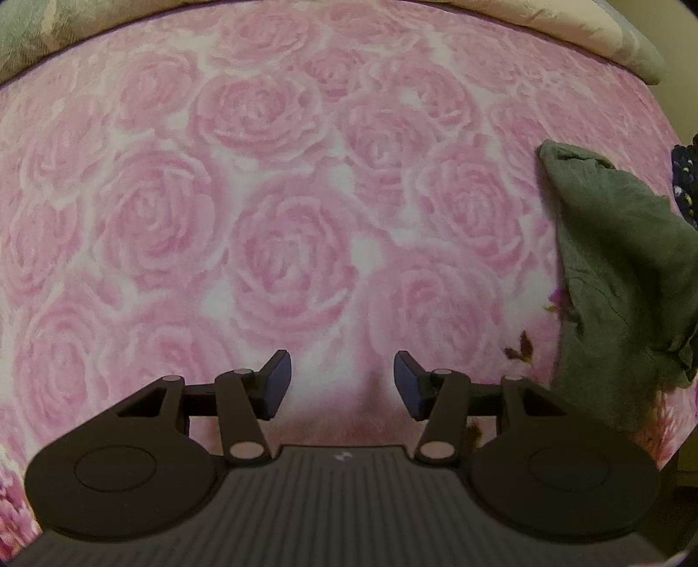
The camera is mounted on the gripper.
**Locate the crumpled green garment with one point.**
<620, 271>

**Judging from the image, how far is the surface at <215, 206> from the pink rose bedspread seen at <271, 210>? A rough figure will do.**
about 0.04m

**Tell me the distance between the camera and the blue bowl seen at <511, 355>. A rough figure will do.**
not in frame

